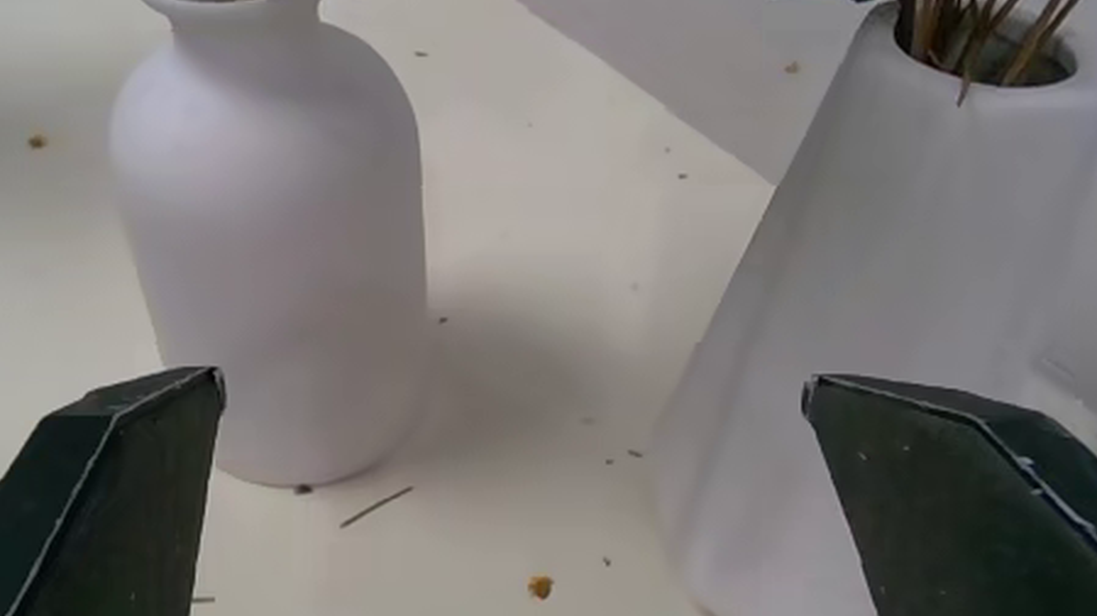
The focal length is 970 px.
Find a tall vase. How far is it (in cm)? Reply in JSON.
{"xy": [907, 253], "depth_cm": 17.0}
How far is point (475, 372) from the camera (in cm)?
31.0
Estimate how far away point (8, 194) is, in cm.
38.3
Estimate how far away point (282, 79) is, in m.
0.210
